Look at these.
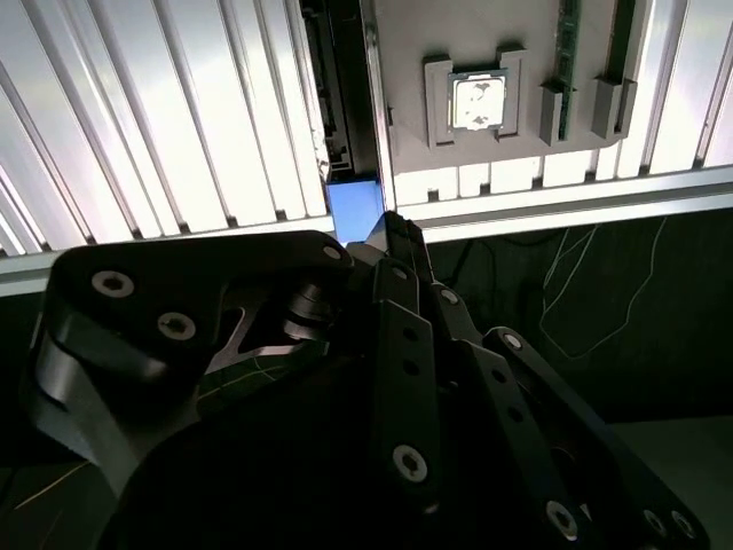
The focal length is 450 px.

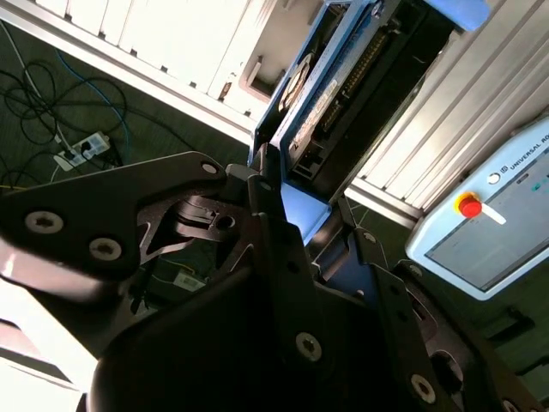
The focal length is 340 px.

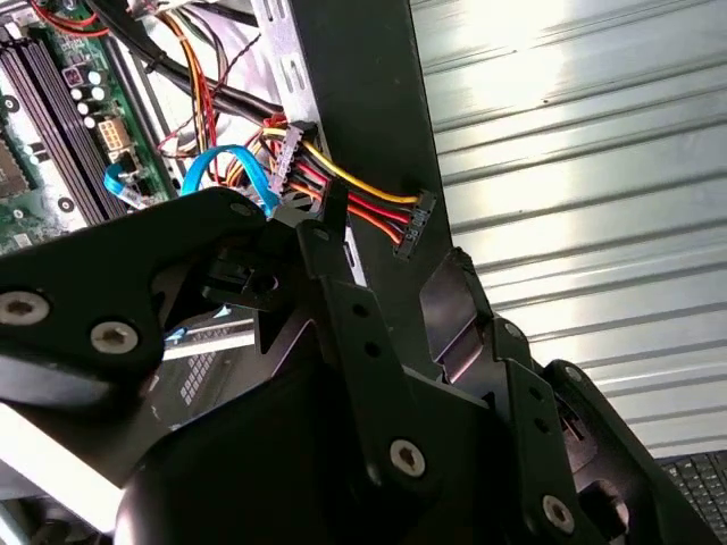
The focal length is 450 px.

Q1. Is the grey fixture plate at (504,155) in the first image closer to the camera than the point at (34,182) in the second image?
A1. yes

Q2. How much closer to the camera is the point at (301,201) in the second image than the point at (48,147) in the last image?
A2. 0.170m

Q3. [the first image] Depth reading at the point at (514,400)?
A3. 0.088m

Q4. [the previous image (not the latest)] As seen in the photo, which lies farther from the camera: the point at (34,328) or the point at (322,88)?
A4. the point at (322,88)

